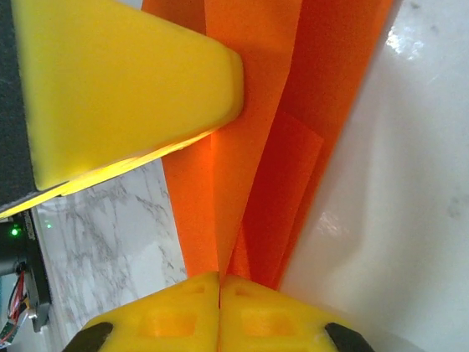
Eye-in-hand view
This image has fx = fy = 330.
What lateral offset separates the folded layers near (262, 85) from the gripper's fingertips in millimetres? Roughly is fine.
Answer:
Right 8 millimetres
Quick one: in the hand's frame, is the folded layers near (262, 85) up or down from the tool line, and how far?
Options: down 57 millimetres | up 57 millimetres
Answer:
up 57 millimetres
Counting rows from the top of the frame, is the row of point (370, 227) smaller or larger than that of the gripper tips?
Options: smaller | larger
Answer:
smaller
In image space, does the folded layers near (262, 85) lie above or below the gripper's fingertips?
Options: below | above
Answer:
above
